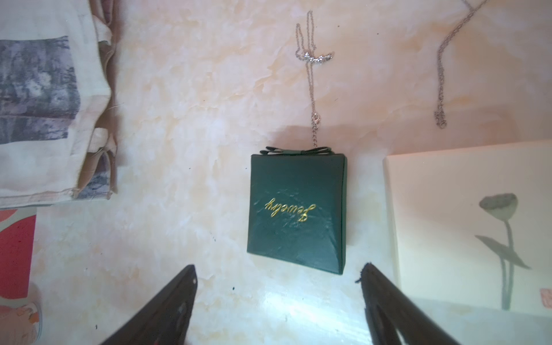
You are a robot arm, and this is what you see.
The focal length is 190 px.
Operator: How far is point (221, 186) from me, looking through this camera in m? Format: JSON
Robot: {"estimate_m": 0.233}
Operator: What's the z-distance of point (279, 27) from the camera in m? Format: JSON
Robot: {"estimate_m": 0.216}
Operator: Which one's nearer, point (190, 300) or point (432, 132)? Format: JSON
Robot: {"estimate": "point (190, 300)"}
Operator: is point (486, 250) more distant from the lens than point (252, 182)
Format: JSON
Robot: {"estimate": false}
Operator: Estimate depth: point (165, 263). I need it in m. Format: JSON
Robot: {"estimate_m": 0.263}
Operator: Distance, point (190, 300) to point (432, 132) in m? Format: JSON
Robot: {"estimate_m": 0.198}
Operator: Point (279, 27) to point (165, 263), how far in m? Format: JSON
Robot: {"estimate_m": 0.313}
